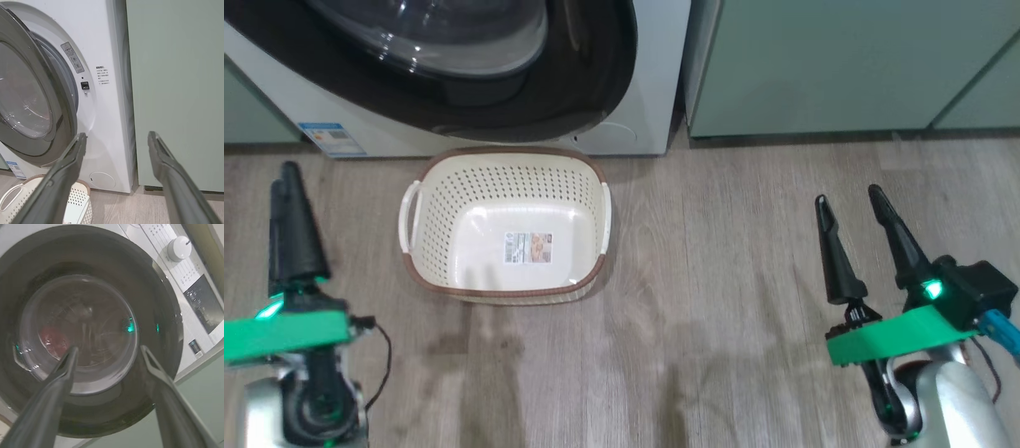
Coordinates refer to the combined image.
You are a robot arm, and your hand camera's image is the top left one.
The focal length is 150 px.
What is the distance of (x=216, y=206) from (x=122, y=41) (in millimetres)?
666

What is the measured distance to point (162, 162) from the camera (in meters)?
0.080

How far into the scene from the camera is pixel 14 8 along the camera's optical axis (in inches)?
14.76

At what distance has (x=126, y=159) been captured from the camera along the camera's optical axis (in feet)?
1.718

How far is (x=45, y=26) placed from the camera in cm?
38.4

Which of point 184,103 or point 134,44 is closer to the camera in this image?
point 134,44

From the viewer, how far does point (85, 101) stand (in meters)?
0.467

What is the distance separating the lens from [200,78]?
35.2cm

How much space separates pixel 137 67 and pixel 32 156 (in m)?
0.472

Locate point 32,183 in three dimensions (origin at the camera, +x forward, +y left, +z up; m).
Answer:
(0.598, 0.313, -0.284)

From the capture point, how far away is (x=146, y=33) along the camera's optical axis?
0.335m

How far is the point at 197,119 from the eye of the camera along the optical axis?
40.2 centimetres

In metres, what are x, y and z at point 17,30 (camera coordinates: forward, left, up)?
(0.294, 0.184, 0.159)

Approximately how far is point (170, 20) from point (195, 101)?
200 millimetres

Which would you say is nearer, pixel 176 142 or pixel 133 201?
pixel 176 142

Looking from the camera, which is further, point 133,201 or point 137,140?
point 133,201

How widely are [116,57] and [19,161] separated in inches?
25.36

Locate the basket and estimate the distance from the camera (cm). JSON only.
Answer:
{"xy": [78, 199], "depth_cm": 58.9}
